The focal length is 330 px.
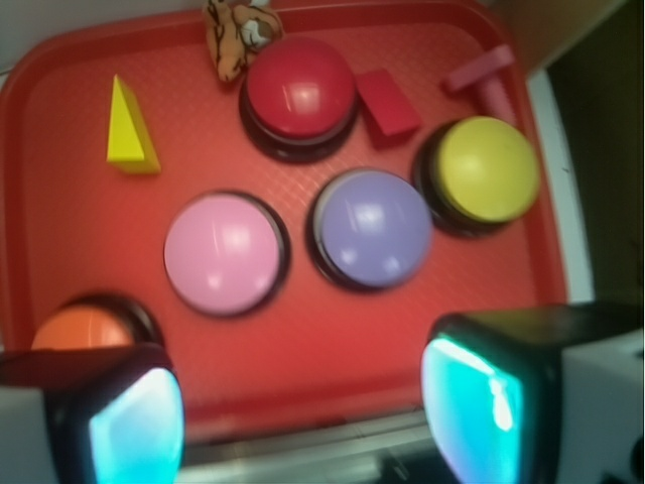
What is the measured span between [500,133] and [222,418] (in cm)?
27.6

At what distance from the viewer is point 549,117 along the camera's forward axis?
10.65 inches

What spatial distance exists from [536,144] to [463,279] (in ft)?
0.391

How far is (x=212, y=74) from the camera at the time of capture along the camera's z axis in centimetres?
24.9

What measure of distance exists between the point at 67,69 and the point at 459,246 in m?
0.339

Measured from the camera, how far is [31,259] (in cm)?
23.5

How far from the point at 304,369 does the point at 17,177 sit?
0.261 metres

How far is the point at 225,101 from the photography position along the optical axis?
248 mm

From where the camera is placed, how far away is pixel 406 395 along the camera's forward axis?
0.230 metres

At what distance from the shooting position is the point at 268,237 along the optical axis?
0.695 ft

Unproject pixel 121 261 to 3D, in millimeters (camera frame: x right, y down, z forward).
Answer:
(-135, 11, 238)

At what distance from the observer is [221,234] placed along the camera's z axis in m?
0.208

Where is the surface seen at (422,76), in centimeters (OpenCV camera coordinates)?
(9.3, -13.6, 25.9)

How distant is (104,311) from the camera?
210 millimetres

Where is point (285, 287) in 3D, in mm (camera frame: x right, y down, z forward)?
(-15, 30, 242)

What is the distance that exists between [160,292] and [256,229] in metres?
0.090

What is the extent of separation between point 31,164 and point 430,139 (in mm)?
305

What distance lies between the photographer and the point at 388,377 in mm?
241
